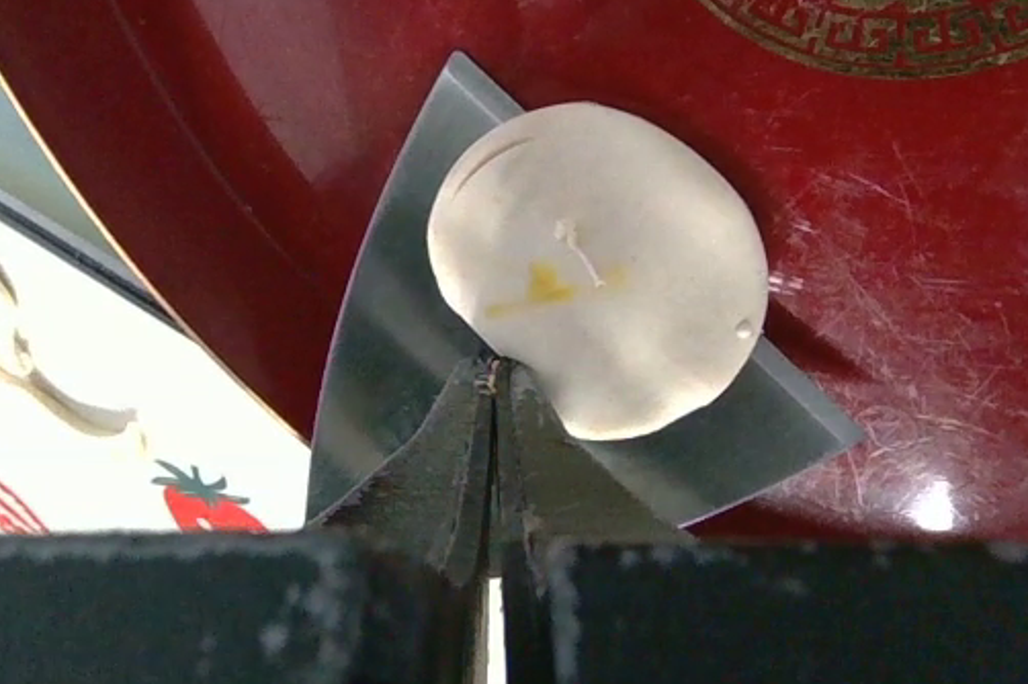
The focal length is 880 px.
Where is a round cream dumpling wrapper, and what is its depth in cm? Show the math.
Position in the image: (590, 232)
Opposite edges: (486, 138), (726, 387)
Size in the image = √((726 - 486)² + (387 - 138)²) = 346 px
Actual size ≈ 5.4 cm
Depth = focal length · actual size / size in the image = 880 · 5.4 / 346 = 13.7 cm
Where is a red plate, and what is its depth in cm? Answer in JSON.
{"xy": [971, 1], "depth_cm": 10.7}
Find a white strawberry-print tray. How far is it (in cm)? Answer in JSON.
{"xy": [66, 420], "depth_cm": 27.8}
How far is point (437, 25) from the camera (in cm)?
14.2
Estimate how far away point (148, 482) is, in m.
0.29
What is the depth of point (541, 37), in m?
0.14
